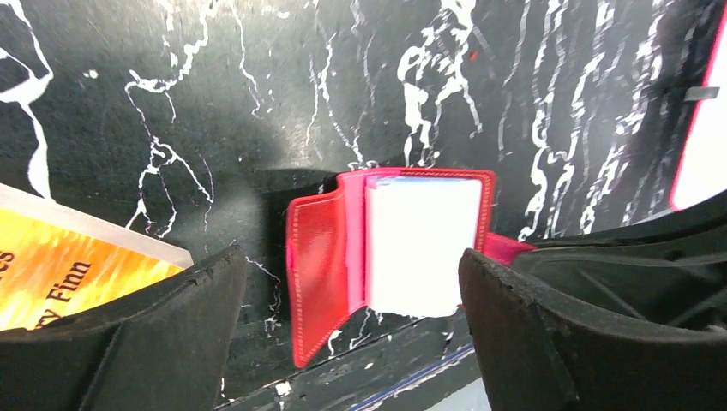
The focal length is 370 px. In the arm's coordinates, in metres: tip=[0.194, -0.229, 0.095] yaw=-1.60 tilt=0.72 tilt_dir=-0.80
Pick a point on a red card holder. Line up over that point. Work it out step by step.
Red card holder: pixel (327, 216)
Spot straight below the gripper: (301, 212)
Offset right in the picture ≈ 0.017 m
Offset up in the picture ≈ -0.008 m
Picture right, in the arm's axes = (cos(yaw), sin(yaw)) = (cos(-1.60), sin(-1.60)) = (-0.029, -1.000)
Picture up, in the arm's axes = (-sin(yaw), cos(yaw)) = (1.000, -0.029)
Move = offset right × picture right + offset up × picture up = 0.017 × (-0.029, -1.000) + (-0.008) × (1.000, -0.029) = (-0.008, -0.017) m
Target = tip + move = (0.194, -0.229) + (-0.008, -0.017) = (0.186, -0.246) m
Length of the move = √((-0.008)² + (-0.017)²) = 0.019 m
Lined up to begin with (within 0.02 m)? 0.019 < 0.02, so yes
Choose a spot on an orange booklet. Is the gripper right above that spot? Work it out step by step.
Orange booklet: pixel (69, 269)
Spot straight below the gripper: (301, 212)
Offset right in the picture ≈ -0.101 m
Offset up in the picture ≈ -0.008 m
Picture right, in the arm's axes = (cos(yaw), sin(yaw)) = (cos(-1.60), sin(-1.60)) = (-0.029, -1.000)
Picture up, in the arm's axes = (-sin(yaw), cos(yaw)) = (1.000, -0.029)
Move = offset right × picture right + offset up × picture up = -0.101 × (-0.029, -1.000) + (-0.008) × (1.000, -0.029) = (-0.005, 0.101) m
Target = tip + move = (0.194, -0.229) + (-0.005, 0.101) = (0.189, -0.128) m
Length of the move = √((-0.005)² + 0.101²) = 0.101 m
Lined up (within 0.02 m)? 0.101 ≥ 0.02, so no
